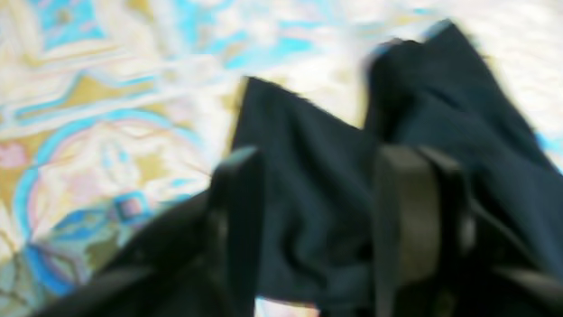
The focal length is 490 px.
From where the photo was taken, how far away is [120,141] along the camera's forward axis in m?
0.234

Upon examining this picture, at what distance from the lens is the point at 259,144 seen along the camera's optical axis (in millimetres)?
252

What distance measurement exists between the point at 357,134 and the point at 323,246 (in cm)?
6.8

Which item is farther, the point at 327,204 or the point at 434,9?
the point at 434,9

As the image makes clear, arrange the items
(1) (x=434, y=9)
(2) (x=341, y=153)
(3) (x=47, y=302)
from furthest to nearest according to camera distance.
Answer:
(1) (x=434, y=9) > (2) (x=341, y=153) > (3) (x=47, y=302)

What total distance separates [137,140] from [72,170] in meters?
0.030

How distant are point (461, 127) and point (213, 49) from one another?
0.477 ft

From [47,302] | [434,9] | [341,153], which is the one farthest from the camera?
[434,9]

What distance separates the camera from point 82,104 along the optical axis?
0.233 meters

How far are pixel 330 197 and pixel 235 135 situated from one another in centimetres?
5.7

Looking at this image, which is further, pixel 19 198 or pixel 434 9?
pixel 434 9

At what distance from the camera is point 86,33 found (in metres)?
0.241

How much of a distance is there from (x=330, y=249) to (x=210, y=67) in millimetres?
109

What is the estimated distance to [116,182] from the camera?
9.02 inches

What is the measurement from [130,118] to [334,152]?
99 millimetres

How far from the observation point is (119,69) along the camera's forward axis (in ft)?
0.796

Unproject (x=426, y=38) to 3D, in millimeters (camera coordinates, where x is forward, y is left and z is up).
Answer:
(305, -90, 74)

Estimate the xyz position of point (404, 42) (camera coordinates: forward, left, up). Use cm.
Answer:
(29.4, -7.4, 6.8)

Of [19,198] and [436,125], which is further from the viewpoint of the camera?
[436,125]

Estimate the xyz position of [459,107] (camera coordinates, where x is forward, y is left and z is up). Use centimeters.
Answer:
(28.9, -10.7, 3.0)

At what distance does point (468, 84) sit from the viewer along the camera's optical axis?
0.298 m

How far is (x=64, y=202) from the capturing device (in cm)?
22.0

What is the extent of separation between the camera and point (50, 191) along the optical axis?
0.721ft
